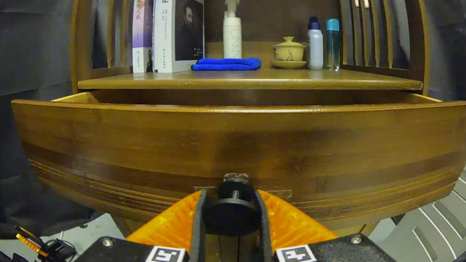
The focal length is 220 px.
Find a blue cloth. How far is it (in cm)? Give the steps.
Position in the image: (210, 63)
Edges: (194, 64), (260, 63)
Size in pixels = √((260 - 194)² + (64 - 63)²) = 66 px
Actual size ≈ 14.5 cm
Distance from the camera = focal length · actual size / size in pixels = 220 · 14.5 / 66 = 48.3 cm
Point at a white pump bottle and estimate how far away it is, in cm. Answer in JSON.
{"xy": [230, 20], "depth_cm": 49.4}
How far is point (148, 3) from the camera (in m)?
0.444
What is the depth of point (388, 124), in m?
0.147
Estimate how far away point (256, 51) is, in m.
0.608
